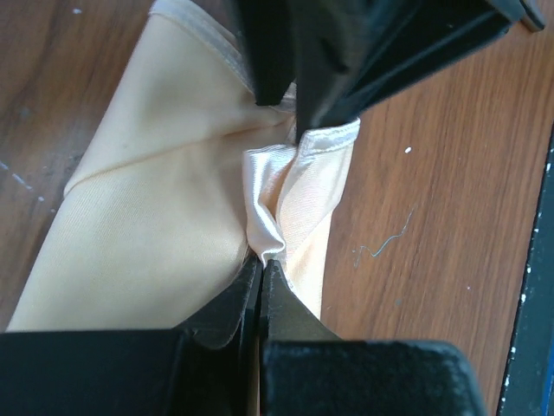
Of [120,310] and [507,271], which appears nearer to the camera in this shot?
[120,310]

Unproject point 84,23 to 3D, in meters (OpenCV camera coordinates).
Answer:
(-0.072, -0.068, 0.121)

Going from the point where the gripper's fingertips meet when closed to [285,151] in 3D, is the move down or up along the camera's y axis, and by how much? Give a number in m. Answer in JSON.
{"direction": "up", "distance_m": 0.046}

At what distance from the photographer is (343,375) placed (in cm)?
3.1

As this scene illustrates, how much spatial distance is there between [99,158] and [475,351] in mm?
268

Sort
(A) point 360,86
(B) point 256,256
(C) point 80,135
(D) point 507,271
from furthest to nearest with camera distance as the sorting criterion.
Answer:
(D) point 507,271 → (B) point 256,256 → (C) point 80,135 → (A) point 360,86

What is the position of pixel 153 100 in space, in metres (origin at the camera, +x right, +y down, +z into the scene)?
(-0.049, -0.041, 0.127)

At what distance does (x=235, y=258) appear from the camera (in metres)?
0.143

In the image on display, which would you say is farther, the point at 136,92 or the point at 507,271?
the point at 507,271

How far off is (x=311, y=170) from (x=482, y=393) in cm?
23.5

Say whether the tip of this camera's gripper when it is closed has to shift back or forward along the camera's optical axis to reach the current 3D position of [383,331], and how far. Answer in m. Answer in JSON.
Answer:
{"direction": "forward", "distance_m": 0.048}

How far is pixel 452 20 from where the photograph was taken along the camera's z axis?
0.279ft

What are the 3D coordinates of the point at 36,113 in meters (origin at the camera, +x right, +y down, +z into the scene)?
(-0.084, -0.033, 0.114)

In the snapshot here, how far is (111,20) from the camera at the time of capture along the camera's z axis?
0.125 metres

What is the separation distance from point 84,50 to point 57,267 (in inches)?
3.06

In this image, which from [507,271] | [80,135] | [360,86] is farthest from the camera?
[507,271]

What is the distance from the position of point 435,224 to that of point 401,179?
0.139ft

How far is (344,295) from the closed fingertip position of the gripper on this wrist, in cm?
5.8

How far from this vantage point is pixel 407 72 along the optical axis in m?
0.104

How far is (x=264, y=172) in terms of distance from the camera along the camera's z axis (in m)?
0.130

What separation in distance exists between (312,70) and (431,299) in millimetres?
184

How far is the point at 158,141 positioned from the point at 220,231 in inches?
1.68

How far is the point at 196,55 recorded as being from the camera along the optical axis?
13.4 centimetres

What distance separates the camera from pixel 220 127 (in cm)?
13.8

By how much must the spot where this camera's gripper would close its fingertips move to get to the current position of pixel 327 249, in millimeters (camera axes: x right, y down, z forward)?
(31, -5, 27)

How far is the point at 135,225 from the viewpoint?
0.125m

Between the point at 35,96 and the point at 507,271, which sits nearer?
the point at 35,96
